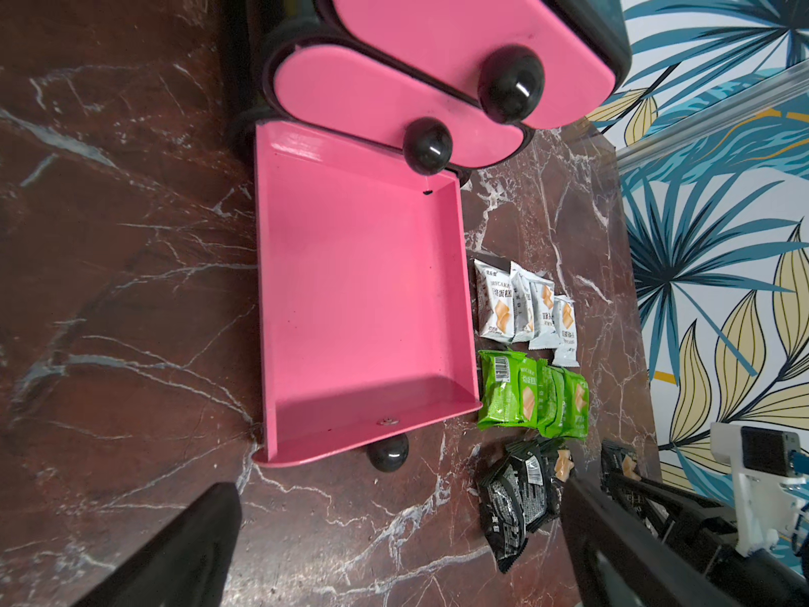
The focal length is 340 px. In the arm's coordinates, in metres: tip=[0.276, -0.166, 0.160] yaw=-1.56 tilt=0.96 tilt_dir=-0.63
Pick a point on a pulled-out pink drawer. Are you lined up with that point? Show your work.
Pulled-out pink drawer: at (361, 314)
Spot straight below the gripper: (261, 448)
Gap right in the picture ≈ 0.074 m
Gap up in the picture ≈ 0.080 m
Picture right, in the arm's axes = (cos(yaw), sin(yaw)) = (cos(-1.56), sin(-1.56)) = (0.011, -1.000)
Picture up, in the arm's axes = (-sin(yaw), cos(yaw)) = (1.000, 0.011)
Move = gap right × picture right + gap up × picture up = 0.074 × (0.011, -1.000) + 0.080 × (1.000, 0.011) = (0.081, -0.073) m
Goal = tip + move = (0.276, -0.166) + (0.081, -0.073) = (0.357, -0.239) m
Length of the move = √(0.081² + (-0.073)²) = 0.109 m
Lined up (within 0.02 m)? 0.109 ≥ 0.02, so no
